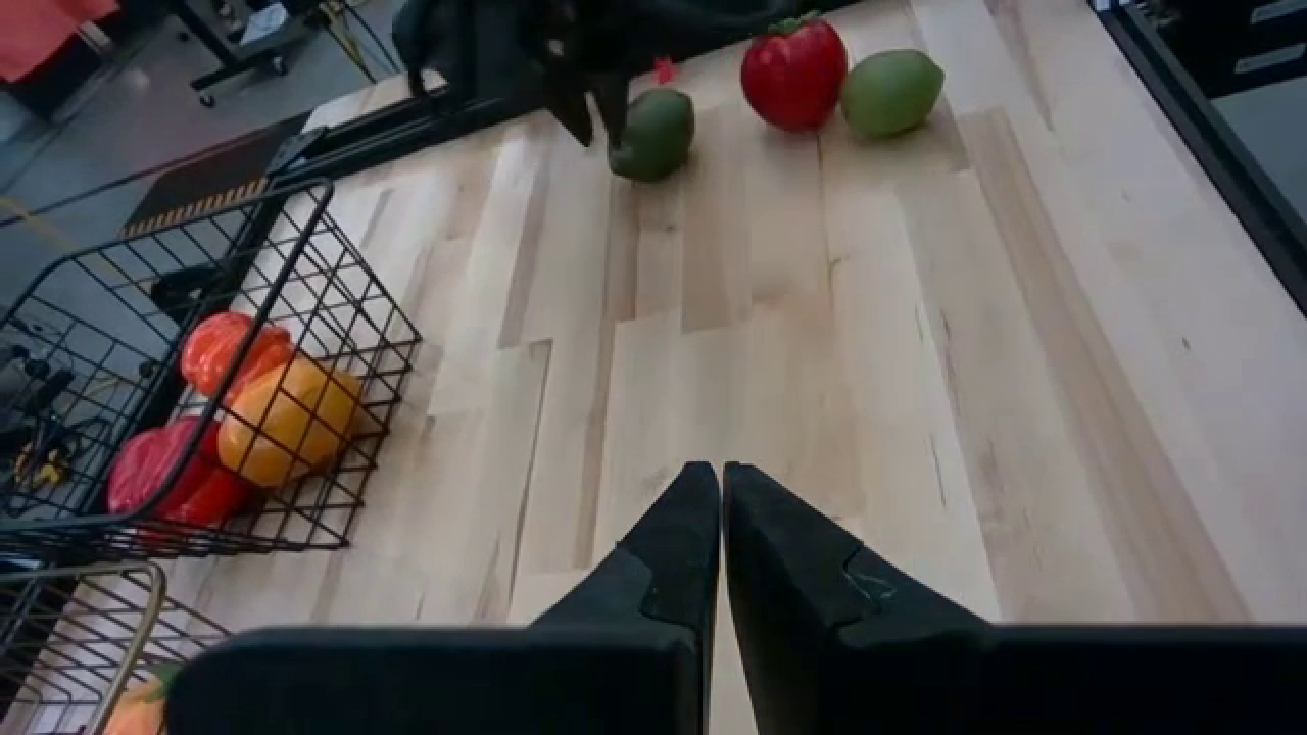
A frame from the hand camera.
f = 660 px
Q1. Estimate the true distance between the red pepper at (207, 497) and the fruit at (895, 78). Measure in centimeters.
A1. About 48.7 centimeters, straight-line.

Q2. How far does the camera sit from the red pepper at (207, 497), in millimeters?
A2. It's about 402 millimeters away.

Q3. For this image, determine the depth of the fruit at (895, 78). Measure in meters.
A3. About 0.389 meters from the camera.

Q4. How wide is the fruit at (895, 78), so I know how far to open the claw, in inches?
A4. 2.2 inches wide.

